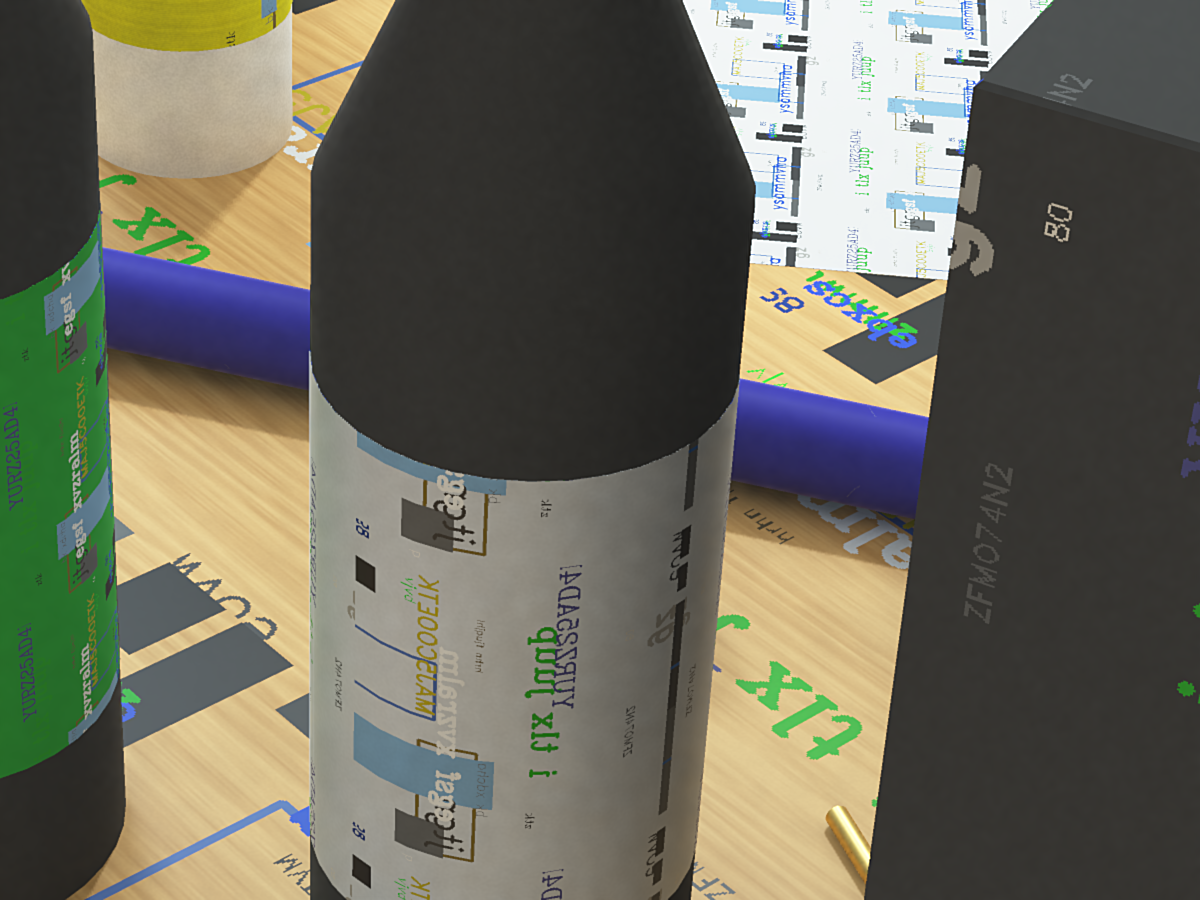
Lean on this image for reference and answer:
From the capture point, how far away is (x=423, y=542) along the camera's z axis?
0.56 m

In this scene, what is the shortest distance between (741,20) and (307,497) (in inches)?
11.02

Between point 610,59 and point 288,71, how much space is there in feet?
1.35

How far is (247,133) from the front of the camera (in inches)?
35.79

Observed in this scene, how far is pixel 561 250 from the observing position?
0.52 meters

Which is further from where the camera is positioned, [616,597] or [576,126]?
[616,597]

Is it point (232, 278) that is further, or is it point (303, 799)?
point (232, 278)

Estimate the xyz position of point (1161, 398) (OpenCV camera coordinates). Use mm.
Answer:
(70, -6, 409)

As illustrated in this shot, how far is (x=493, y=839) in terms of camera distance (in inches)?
23.33

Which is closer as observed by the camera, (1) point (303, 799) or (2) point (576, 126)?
(2) point (576, 126)

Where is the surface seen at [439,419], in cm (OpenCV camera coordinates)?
(-2.7, -0.5, 54.2)

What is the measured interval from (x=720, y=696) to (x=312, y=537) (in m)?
0.17

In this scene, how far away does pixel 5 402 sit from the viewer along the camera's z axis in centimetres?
59.5

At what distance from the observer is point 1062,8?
0.42 meters

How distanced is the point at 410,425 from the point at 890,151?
16.56 inches

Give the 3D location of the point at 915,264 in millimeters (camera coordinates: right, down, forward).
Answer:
(86, -51, 892)

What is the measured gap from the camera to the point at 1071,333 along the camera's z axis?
0.41 metres

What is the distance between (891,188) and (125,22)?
8.62 inches

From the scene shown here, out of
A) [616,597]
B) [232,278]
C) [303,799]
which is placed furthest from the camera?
[232,278]

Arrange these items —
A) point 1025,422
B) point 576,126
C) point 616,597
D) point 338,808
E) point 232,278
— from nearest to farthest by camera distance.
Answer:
point 1025,422 → point 576,126 → point 616,597 → point 338,808 → point 232,278

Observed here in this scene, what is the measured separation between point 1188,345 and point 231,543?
0.41 meters

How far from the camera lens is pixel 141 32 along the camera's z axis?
88.4 centimetres

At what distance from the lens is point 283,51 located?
909 millimetres
